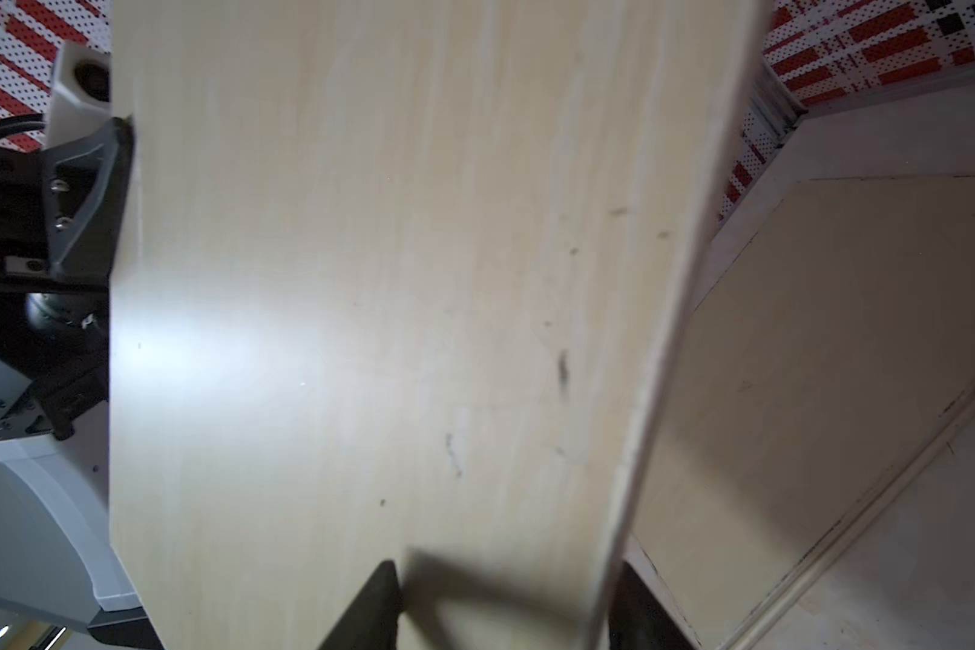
- Is the board near x=382, y=284 to your left, gripper-wise?
- Yes
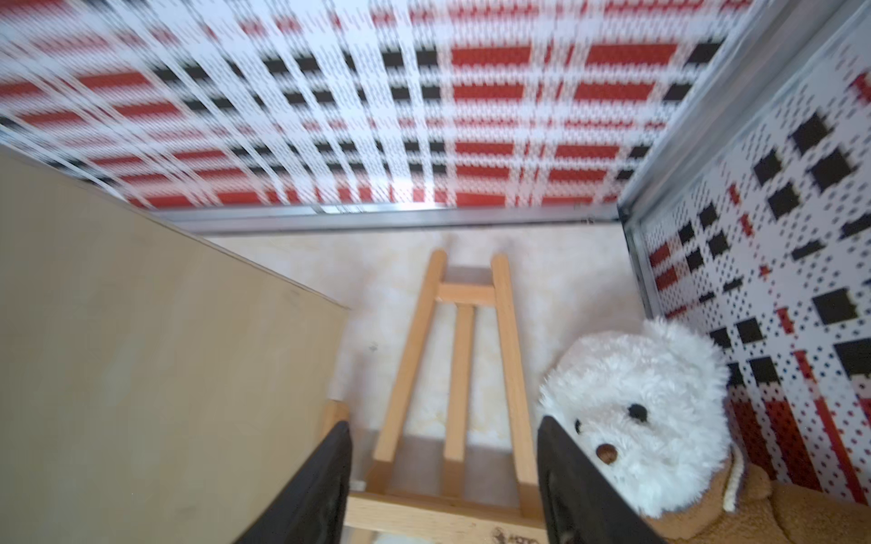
- Is the small wooden easel near x=464, y=329 to your left, gripper-wise?
- No
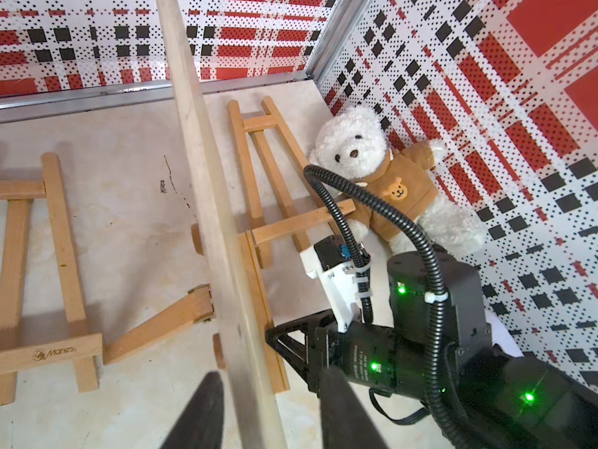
- Is the wooden easel near x=247, y=165 to your left, gripper-wise?
- Yes
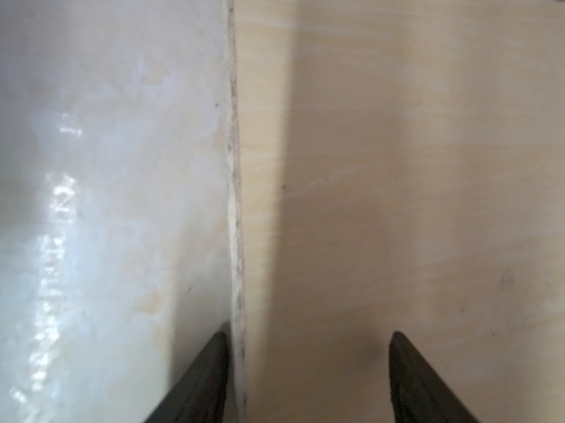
- Is the flat board near x=467, y=160 to your left, gripper-wise?
- No
